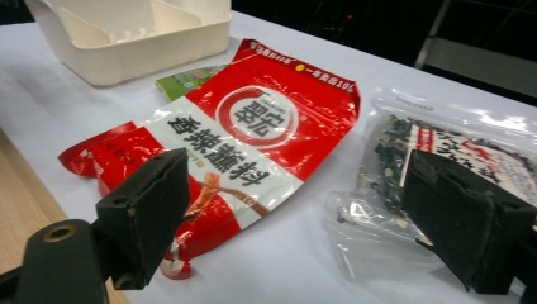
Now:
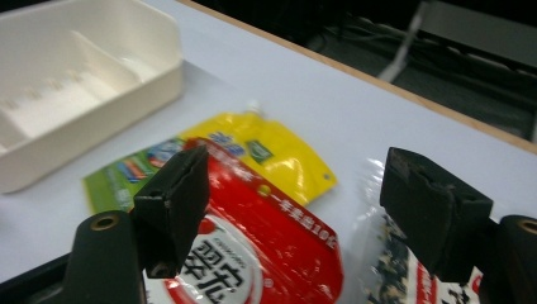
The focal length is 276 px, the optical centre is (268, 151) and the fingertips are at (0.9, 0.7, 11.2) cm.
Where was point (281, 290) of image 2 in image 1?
[314, 121]
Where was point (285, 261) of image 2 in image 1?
[316, 106]
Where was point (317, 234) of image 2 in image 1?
[340, 87]
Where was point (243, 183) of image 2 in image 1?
[283, 64]
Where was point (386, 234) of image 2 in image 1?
[393, 122]
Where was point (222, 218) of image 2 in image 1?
[266, 86]
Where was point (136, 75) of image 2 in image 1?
[198, 18]
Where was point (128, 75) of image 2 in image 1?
[192, 18]
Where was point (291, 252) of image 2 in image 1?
[321, 101]
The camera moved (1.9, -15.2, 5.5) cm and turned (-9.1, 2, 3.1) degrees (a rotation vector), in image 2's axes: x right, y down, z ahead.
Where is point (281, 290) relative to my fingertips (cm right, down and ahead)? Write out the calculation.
Match in image 1: (314, 121)
Lens distortion: small
Corrected for the turn = (314, 121) rotated by (9.1, -2, -3.1) degrees = (302, 73)
Parallax in y = 73 - 290 = -217 px
Pixels from centre = 73 - 151 = -78 px
Depth = (focal length × move down - pixels from centre × move ahead) / parallax = (276 × (-15.2) - (-78) × 5.5) / (-217) = (-4195.2 - (-429)) / (-217) = -3766.2 / (-217) = 17.4 cm
Right of the camera = (x - centre x) × depth / focal length = (281 - 268) × 17.4 / 276 = 0.8 cm
Down from the camera = (y - centre y) × depth / focal length = (290 - 151) × 17.4 / 276 = 8.8 cm
Offset = (right, down, depth) - fingertips = (0.8, 8.8, 17.4) - (0.9, 0.7, 11.2) = (-0.1, 8.1, 6.2) cm
Between the fingers? no
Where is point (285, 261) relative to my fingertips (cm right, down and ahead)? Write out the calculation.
Match in image 1: (316, 106)
Lens distortion: small
Corrected for the turn = (316, 106) rotated by (9.1, -2, -3.1) degrees = (304, 57)
Parallax in y = 57 - 261 = -204 px
Pixels from centre = 57 - 151 = -94 px
Depth = (focal length × move down - pixels from centre × move ahead) / parallax = (276 × (-15.2) - (-94) × 5.5) / (-204) = (-4195.2 - (-517)) / (-204) = -3678.2 / (-204) = 18.0 cm
Right of the camera = (x - centre x) × depth / focal length = (285 - 268) × 18.0 / 276 = 1.1 cm
Down from the camera = (y - centre y) × depth / focal length = (261 - 151) × 18.0 / 276 = 7.2 cm
Offset = (right, down, depth) - fingertips = (1.1, 7.2, 18.0) - (0.9, 0.7, 11.2) = (0.2, 6.5, 6.8) cm
Between the fingers? no
